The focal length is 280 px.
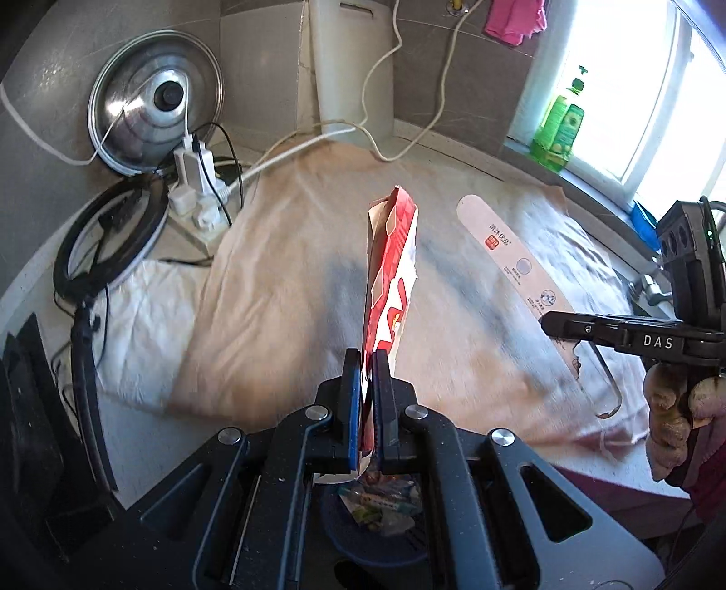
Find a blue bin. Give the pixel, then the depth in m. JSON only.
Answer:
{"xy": [377, 527], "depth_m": 0.471}

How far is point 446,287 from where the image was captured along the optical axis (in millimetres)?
325

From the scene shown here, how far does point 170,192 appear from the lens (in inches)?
12.14

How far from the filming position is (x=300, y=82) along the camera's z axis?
1.260 feet

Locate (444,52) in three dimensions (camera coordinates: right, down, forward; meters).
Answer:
(0.182, -0.531, 0.447)

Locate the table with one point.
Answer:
[136, 436]

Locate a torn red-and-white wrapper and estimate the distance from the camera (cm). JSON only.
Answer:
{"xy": [390, 282], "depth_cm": 13.4}

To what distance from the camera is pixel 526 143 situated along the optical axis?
1.929 ft

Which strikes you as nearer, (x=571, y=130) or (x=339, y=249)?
(x=339, y=249)

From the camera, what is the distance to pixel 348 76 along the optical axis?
41.2 centimetres

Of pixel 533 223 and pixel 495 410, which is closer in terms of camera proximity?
pixel 495 410

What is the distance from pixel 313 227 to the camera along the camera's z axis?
0.359 metres

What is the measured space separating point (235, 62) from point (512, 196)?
648 millimetres

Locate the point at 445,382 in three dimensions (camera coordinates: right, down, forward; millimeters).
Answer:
(77, 90, 248)

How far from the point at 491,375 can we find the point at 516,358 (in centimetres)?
3.8

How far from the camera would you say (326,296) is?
293mm

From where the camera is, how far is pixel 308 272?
311 mm

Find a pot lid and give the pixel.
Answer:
[154,100]

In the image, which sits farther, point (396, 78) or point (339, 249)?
point (396, 78)

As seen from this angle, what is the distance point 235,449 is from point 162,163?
1.799 ft

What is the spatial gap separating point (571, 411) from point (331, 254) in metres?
0.340
